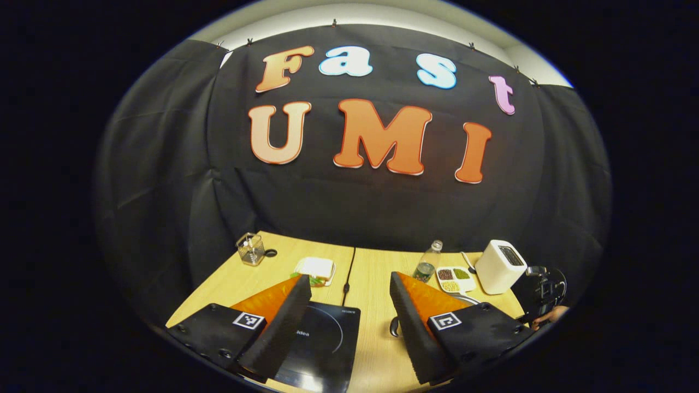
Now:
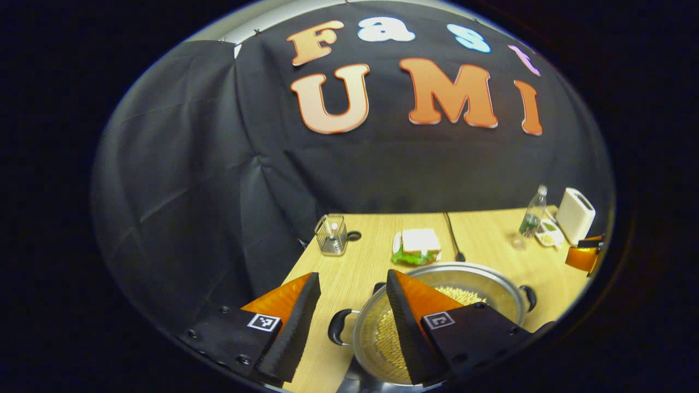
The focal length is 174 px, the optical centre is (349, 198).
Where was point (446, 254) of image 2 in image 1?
[337, 282]
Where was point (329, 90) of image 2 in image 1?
[275, 123]
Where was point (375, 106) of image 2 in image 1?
[308, 145]
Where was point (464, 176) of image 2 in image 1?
[380, 215]
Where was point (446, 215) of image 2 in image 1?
[355, 249]
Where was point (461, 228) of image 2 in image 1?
[362, 263]
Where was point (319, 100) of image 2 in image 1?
[266, 130]
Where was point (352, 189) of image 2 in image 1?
[281, 212]
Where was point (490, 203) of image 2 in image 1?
[408, 243]
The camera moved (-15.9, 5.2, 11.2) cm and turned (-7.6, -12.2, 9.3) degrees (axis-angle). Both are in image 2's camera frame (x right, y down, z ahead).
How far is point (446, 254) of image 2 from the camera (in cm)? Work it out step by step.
Same point in image 1: (337, 282)
Lens distortion: too large to triangulate
Depth: about 44.1 cm
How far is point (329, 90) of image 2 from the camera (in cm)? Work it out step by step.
Same point in image 1: (275, 123)
Lens distortion: too large to triangulate
Depth: about 51.6 cm
